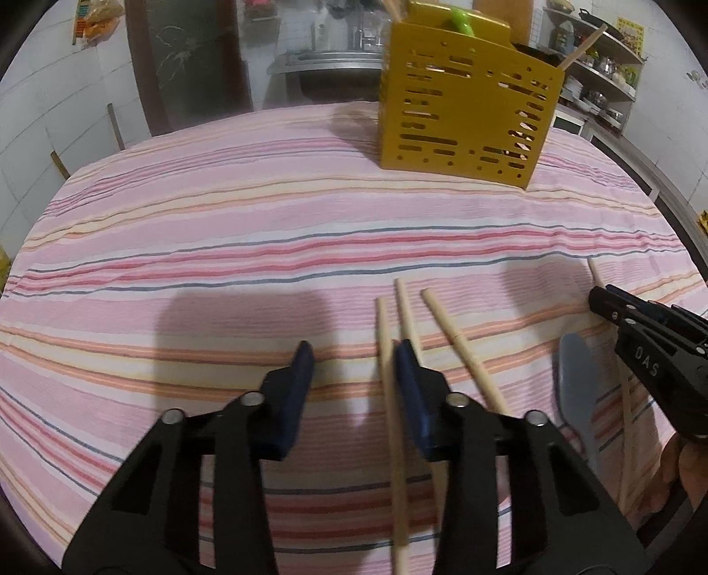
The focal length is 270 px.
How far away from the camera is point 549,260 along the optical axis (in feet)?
0.513

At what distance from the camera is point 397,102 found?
0.573 ft

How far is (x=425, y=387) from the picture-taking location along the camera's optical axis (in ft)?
0.279

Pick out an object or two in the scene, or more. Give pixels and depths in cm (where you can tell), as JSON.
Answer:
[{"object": "grey-blue spoon", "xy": [578, 389]}, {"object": "yellow perforated holder", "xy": [465, 115], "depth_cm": 17.6}]

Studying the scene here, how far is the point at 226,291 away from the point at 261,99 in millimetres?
1490

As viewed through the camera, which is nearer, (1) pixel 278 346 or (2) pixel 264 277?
(1) pixel 278 346

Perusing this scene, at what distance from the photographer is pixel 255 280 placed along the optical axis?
14.5 cm

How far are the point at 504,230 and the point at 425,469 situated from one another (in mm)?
160

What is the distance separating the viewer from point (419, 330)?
0.425ft

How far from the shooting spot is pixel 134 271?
144 millimetres

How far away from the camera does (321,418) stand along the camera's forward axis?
0.342 ft

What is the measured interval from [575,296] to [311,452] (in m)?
0.183

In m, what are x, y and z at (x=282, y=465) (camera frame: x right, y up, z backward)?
(-0.029, -0.075, -0.091)

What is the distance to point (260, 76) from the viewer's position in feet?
3.475

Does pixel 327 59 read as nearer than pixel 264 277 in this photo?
No

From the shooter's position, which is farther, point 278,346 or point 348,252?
point 348,252

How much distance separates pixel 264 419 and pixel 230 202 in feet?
0.546

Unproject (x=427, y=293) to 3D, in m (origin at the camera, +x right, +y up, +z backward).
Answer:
(0.038, -0.006, -0.140)
